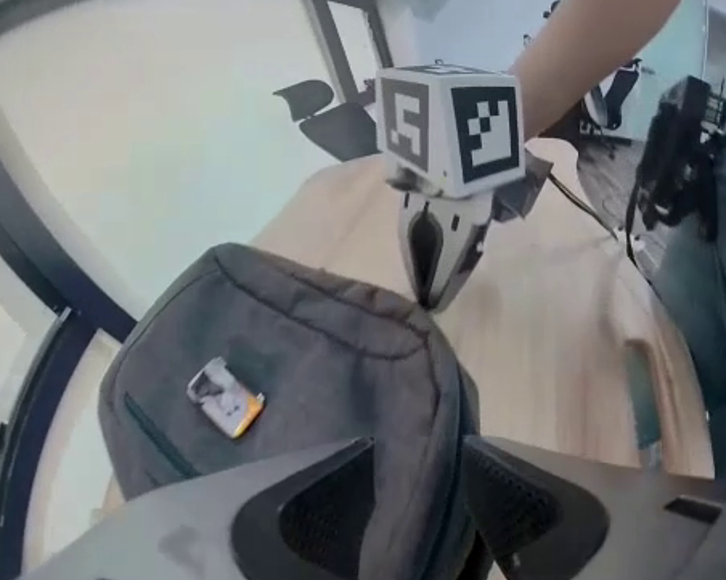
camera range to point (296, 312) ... 25.1 cm.
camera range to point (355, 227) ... 42.8 cm.
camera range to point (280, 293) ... 27.1 cm.
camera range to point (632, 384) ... 10.9 cm.
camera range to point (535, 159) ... 17.2 cm.
